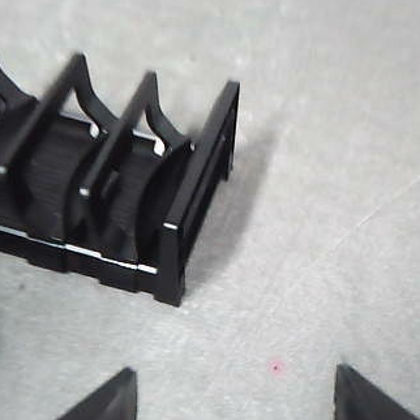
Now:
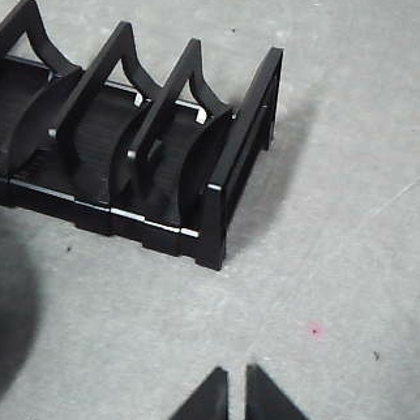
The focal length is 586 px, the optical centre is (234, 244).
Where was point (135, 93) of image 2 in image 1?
[90, 124]
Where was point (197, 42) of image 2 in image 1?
[153, 74]
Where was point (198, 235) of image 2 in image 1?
[156, 271]
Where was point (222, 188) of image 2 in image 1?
[178, 227]
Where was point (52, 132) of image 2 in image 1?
[2, 169]
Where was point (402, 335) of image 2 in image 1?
[363, 370]
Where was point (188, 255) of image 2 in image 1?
[146, 291]
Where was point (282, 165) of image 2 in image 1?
[242, 195]
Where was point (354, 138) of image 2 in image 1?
[313, 168]
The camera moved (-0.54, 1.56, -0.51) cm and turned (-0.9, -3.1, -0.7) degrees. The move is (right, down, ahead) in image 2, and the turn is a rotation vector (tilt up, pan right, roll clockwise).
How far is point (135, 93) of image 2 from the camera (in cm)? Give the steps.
In image 1: (90, 124)
Lens distortion: small
Corrected for the turn = (90, 124) rotated by (0.9, 3.1, 0.7) degrees = (124, 114)
Disparity in y = 114 − 93 = 21 px
Pixels from centre = 114 − 244 = -130 px
Depth = (focal length × move down − pixels from centre × move ahead) ÷ disparity = (586 × 1.56 − (-130) × (-0.51)) ÷ 21 = (914.16 − 66.3) ÷ 21 = 847.86 ÷ 21 = 40.4 cm
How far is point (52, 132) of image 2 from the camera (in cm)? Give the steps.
In image 1: (2, 169)
Lens distortion: small
Corrected for the turn = (2, 169) rotated by (0.9, 3.1, 0.7) degrees = (38, 159)
Disparity in y = 159 − 132 = 27 px
Pixels from centre = 159 − 244 = -85 px
Depth = (focal length × move down − pixels from centre × move ahead) ÷ disparity = (586 × 1.56 − (-85) × (-0.51)) ÷ 27 = (914.16 − 43.35) ÷ 27 = 870.81 ÷ 27 = 32.3 cm
